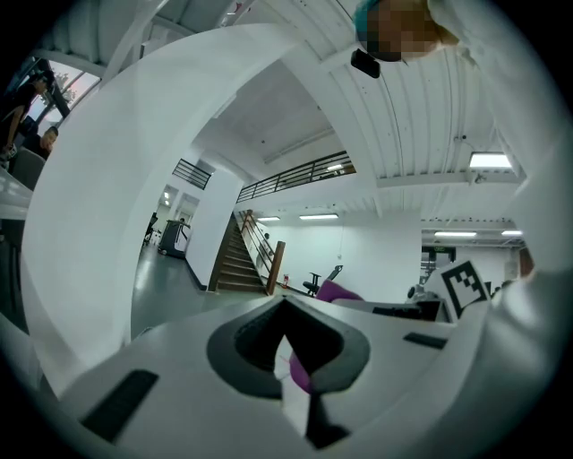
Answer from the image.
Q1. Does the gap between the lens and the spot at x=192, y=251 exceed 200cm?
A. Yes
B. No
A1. A.

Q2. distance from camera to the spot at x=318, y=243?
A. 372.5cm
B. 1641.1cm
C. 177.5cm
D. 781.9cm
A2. A.

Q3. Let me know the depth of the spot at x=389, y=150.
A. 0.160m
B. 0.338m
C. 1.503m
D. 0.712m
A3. C.

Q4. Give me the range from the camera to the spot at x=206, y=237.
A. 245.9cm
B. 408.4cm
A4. A.

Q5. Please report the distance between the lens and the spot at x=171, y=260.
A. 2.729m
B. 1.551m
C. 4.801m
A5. A.

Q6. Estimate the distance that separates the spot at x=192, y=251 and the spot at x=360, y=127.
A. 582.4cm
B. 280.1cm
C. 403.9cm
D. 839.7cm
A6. C.

